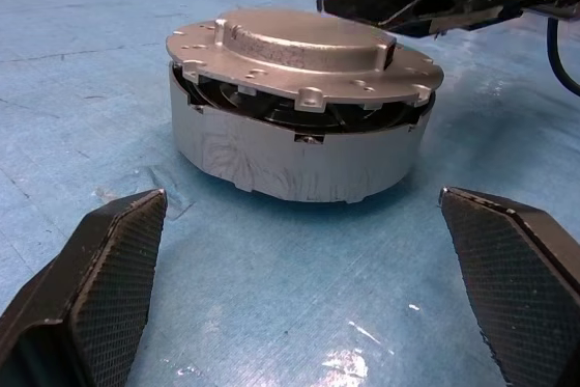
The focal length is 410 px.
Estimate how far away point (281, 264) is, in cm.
11.2
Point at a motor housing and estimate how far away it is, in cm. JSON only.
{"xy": [298, 151], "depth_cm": 11.0}
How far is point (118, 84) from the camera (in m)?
0.187
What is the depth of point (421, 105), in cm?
11.3
